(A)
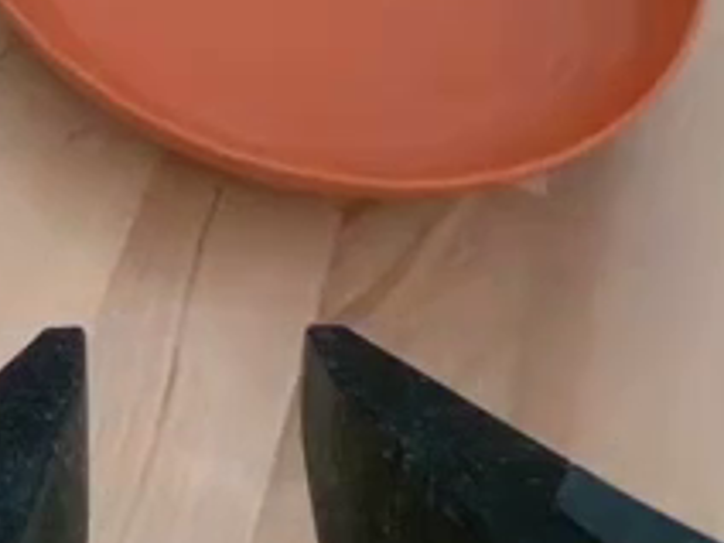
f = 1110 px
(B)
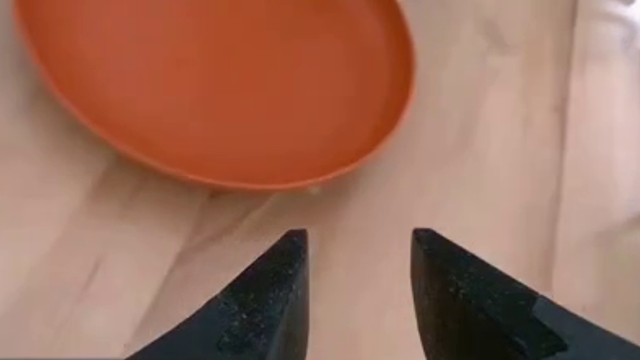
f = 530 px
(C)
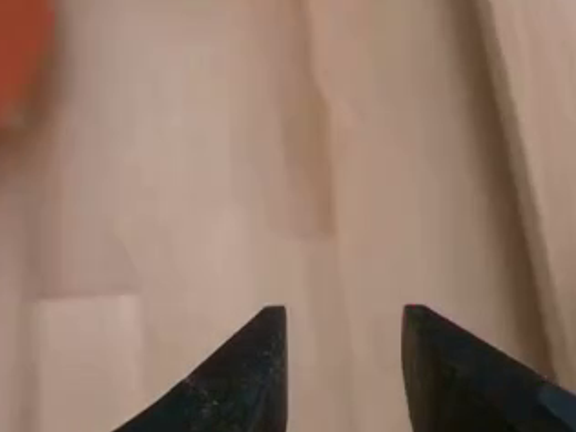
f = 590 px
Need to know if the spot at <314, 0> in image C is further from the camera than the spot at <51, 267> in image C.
Yes.
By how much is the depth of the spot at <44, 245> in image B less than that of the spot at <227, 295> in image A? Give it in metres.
0.043 meters.
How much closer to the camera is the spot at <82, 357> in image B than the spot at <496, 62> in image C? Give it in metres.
0.081 meters.
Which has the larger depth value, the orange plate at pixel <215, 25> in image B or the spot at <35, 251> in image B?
The orange plate at pixel <215, 25> in image B.
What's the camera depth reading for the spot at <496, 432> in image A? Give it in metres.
Around 0.088 meters.
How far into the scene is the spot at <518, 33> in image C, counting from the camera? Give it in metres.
Around 0.275 meters.
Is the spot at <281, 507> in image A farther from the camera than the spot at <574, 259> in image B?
No.
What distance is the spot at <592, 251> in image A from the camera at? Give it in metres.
Around 0.281 meters.
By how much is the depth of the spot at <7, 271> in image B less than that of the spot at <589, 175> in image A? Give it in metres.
0.097 meters.
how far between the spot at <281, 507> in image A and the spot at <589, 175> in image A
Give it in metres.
Around 0.119 meters.
